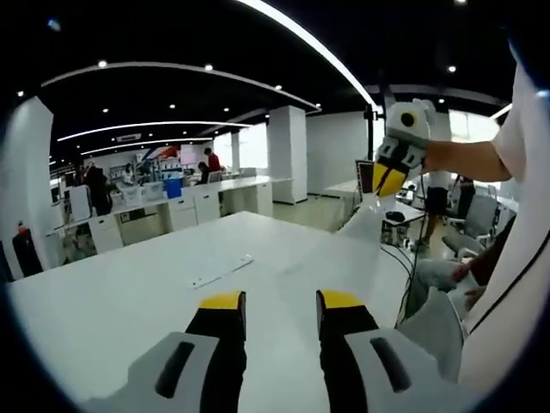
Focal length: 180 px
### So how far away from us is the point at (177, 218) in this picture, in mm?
The camera is 2228 mm from the point at (177, 218).

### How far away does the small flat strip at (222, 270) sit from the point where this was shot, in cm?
Somewhere near 64.3 cm.

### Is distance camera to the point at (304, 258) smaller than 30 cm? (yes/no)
No

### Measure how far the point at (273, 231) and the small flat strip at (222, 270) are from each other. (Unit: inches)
Around 16.9 in.

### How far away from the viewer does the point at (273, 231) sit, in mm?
Looks like 1015 mm.

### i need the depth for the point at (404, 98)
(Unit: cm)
It's about 295.4 cm away.

